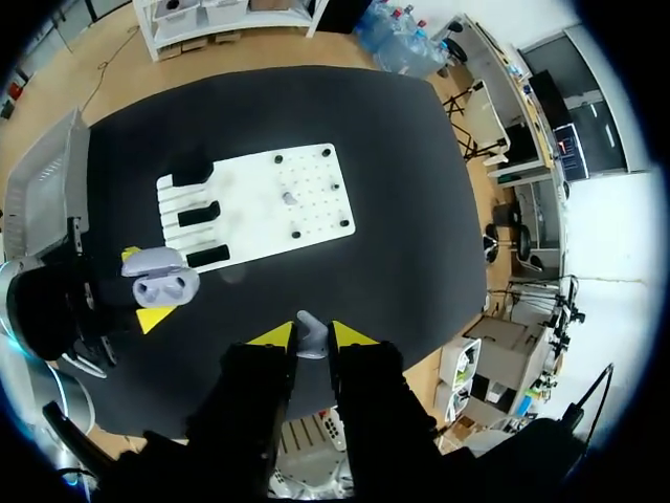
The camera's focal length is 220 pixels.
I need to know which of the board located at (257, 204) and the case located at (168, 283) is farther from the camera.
Between the board located at (257, 204) and the case located at (168, 283), the one lying at greater depth is the board.
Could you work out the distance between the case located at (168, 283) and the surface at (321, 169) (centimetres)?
The direct distance between the case located at (168, 283) and the surface at (321, 169) works out to 28.6 cm.
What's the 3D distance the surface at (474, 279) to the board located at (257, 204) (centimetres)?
The straight-line distance between the surface at (474, 279) and the board located at (257, 204) is 54.5 cm.
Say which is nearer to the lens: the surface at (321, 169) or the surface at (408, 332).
The surface at (321, 169) and the surface at (408, 332) differ in depth, and the closer of them is the surface at (321, 169).
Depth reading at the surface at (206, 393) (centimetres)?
The depth at the surface at (206, 393) is 28.4 cm.
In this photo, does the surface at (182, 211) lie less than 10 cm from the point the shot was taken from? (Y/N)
N.
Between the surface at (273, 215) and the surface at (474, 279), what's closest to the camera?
From the camera's viewpoint, the closer of the surface at (273, 215) and the surface at (474, 279) is the surface at (273, 215).
